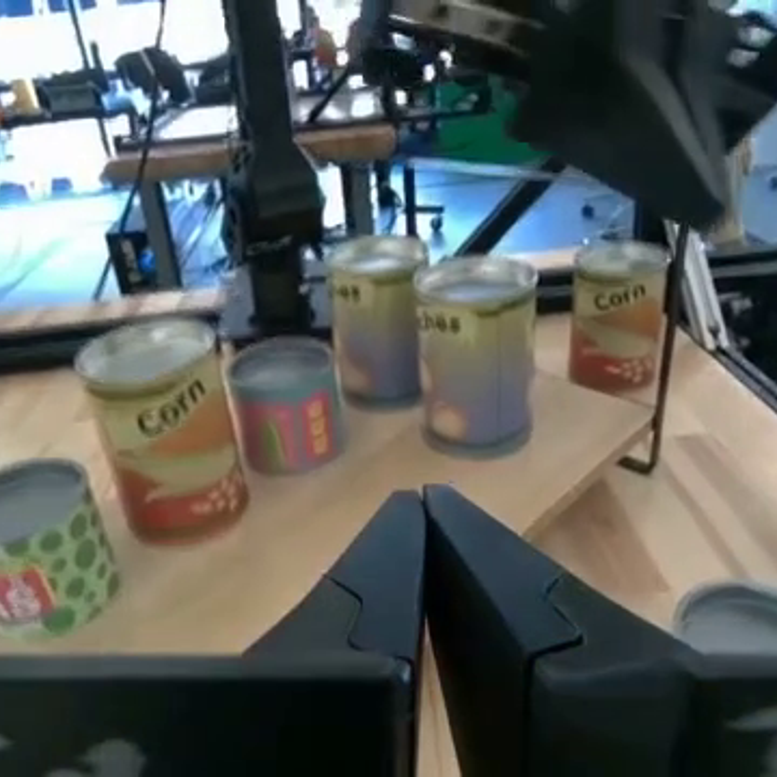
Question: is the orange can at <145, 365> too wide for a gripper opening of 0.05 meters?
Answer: Yes

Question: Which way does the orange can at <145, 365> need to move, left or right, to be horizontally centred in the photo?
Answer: Right

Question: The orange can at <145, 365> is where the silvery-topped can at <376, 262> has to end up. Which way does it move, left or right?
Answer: Left

